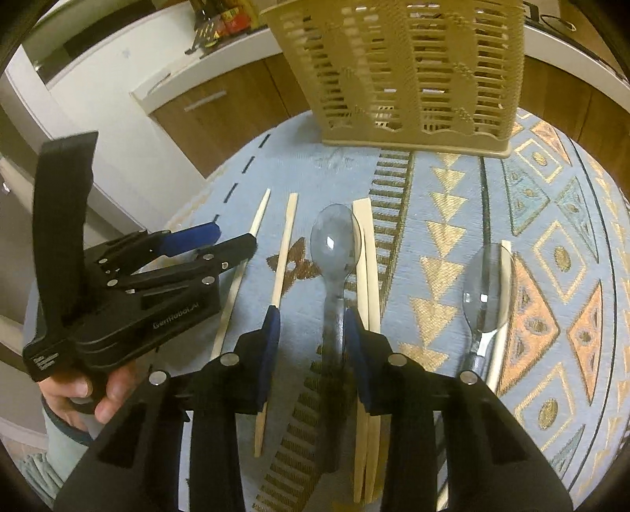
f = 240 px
The depth of the spot at [260, 349] is 82 mm.
The direct distance between the spot at [227, 208] and the spot at [228, 384] works out to 191 mm.
The camera sees the spot at [224, 315] at a depth of 167 mm.
